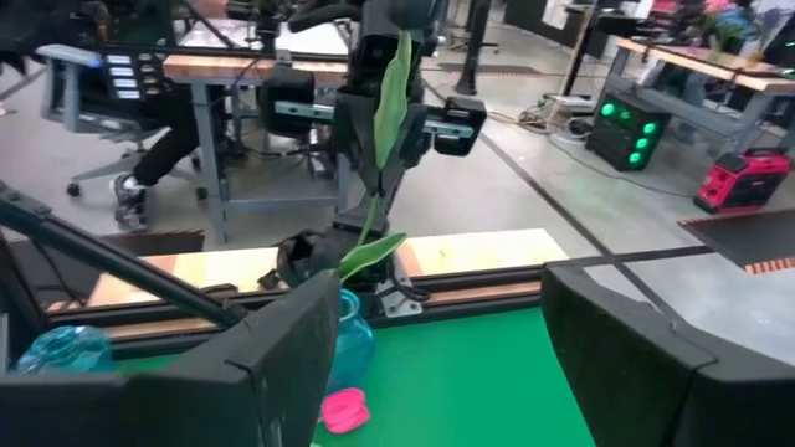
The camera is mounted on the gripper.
Q1. Which arrow key, left or right, moves a cursor on this image from the leaf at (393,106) toward the blue vase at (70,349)?
A1. left

Q2. Which of the blue vase or the leaf survives longer if the picture is cropped upward from its bottom?
A2. the leaf

Q3. If the blue vase and the leaf swapped places, which one would move rightward in the picture, the blue vase or the leaf?
A3. the blue vase

Q4. Cropping away the upper part of the picture bit by bit, which of the blue vase or the leaf is the last to remain?
A4. the blue vase

